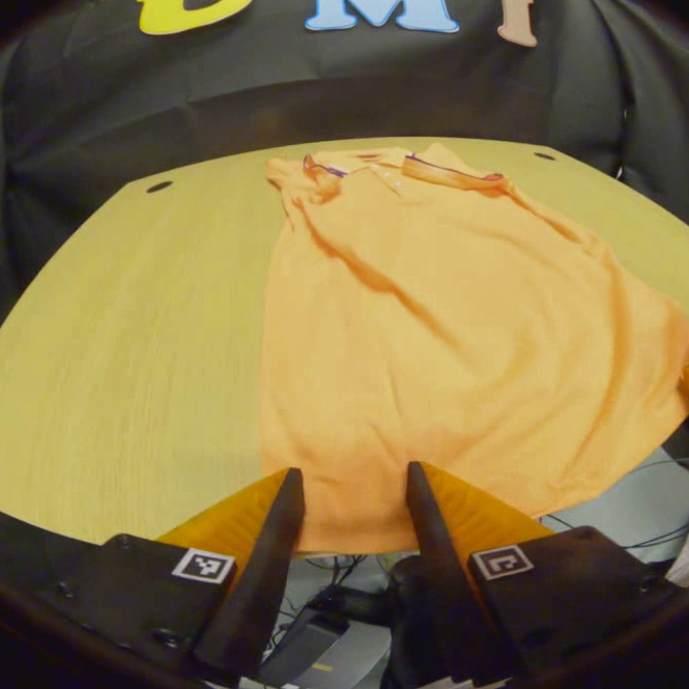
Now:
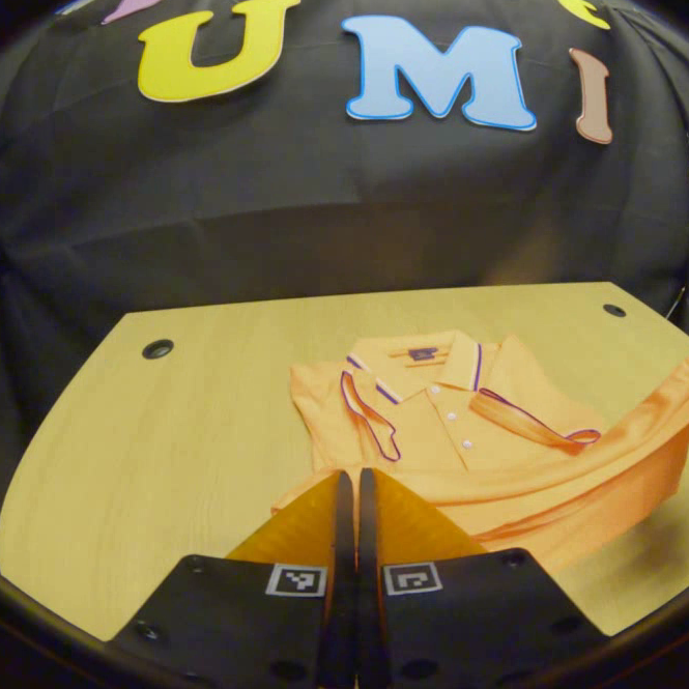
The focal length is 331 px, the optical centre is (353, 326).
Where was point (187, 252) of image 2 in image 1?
[181, 128]
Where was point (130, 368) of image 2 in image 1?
[133, 202]
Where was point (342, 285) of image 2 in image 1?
[307, 141]
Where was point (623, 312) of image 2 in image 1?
[552, 158]
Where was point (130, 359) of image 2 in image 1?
[135, 197]
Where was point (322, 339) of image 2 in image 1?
[291, 163]
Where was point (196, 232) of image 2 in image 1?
[189, 113]
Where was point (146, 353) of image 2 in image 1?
[150, 191]
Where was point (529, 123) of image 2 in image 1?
[453, 28]
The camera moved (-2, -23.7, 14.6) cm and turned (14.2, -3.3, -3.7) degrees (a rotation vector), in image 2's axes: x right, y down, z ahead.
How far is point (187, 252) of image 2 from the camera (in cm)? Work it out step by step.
In image 1: (181, 128)
Lens distortion: too large to triangulate
Depth by eye ≈ 56.9 cm
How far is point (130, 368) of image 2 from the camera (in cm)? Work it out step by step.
In image 1: (133, 202)
Lens distortion: too large to triangulate
Depth by eye ≈ 42.7 cm
